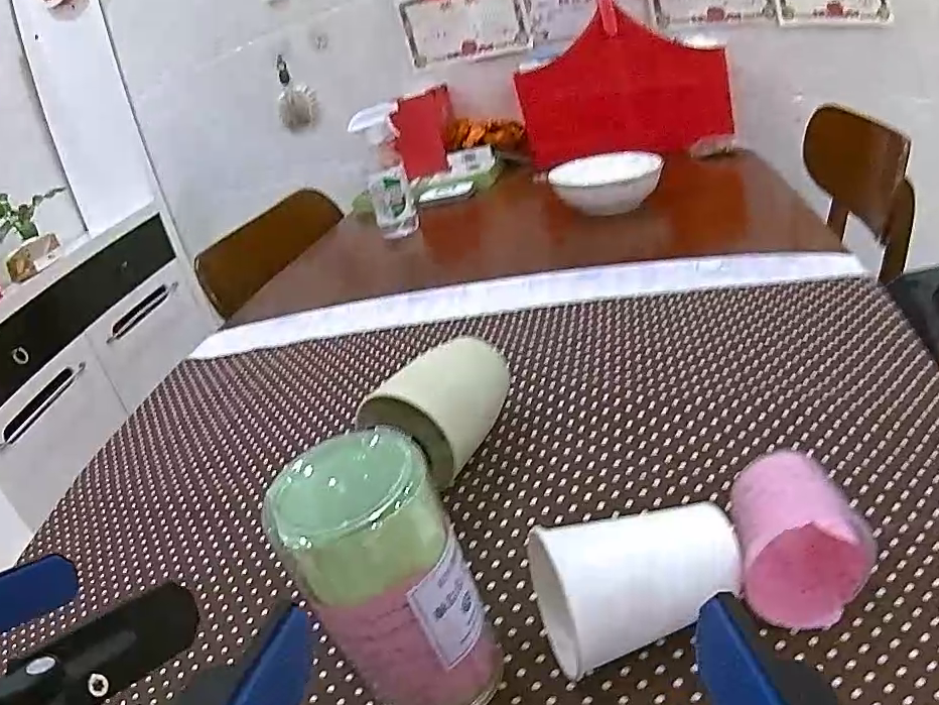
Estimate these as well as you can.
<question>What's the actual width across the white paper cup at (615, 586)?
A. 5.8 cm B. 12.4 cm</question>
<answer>A</answer>
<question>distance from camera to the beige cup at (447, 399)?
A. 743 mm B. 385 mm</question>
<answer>B</answer>
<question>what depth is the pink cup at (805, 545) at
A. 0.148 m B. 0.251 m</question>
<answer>B</answer>
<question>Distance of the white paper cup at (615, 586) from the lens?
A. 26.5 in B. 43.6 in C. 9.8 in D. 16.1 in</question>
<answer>C</answer>
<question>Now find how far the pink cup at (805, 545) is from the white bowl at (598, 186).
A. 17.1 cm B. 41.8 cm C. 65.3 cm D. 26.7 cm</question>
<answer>C</answer>
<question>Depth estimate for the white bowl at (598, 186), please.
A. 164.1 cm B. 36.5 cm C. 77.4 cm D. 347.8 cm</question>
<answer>C</answer>
